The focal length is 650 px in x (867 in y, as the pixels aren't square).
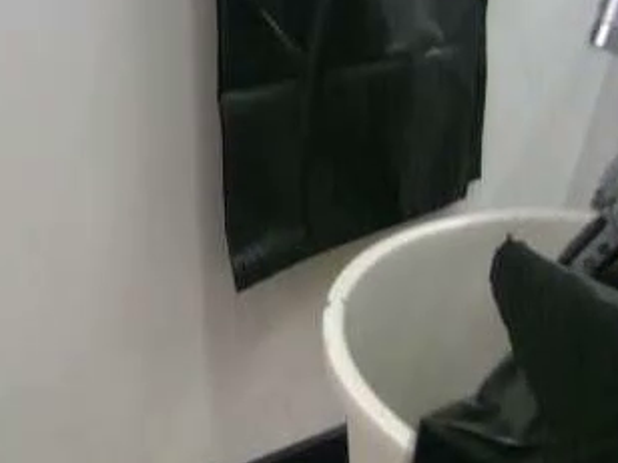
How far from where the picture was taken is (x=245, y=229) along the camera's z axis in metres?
0.498

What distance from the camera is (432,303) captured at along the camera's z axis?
41.8 cm

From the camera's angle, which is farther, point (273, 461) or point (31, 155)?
point (273, 461)

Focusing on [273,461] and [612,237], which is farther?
[273,461]

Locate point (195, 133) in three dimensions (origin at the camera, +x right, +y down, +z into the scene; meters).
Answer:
(-0.091, -0.059, 0.519)

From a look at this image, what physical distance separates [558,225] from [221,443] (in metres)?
0.316

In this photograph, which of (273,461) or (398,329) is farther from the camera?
(273,461)

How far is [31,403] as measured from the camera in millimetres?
473

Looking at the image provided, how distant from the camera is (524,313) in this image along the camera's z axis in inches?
4.82

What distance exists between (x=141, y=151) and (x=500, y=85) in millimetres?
398

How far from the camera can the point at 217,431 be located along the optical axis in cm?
58.9

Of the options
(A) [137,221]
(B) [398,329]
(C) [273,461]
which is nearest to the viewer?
(B) [398,329]

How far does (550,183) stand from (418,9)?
11.33 inches

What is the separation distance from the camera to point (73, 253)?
0.473m

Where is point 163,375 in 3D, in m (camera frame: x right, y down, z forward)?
(-0.124, 0.094, 0.542)

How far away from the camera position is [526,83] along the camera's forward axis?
0.740 meters

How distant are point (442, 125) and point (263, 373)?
24.2cm

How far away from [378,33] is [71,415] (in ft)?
1.137

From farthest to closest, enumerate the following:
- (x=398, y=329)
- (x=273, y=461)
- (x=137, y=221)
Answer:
(x=273, y=461) > (x=137, y=221) > (x=398, y=329)

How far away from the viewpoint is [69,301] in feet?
1.566

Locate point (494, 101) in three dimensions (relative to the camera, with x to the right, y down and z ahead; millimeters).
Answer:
(186, -99, 720)

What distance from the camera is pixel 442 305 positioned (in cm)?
42.2

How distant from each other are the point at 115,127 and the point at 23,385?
16.6 centimetres
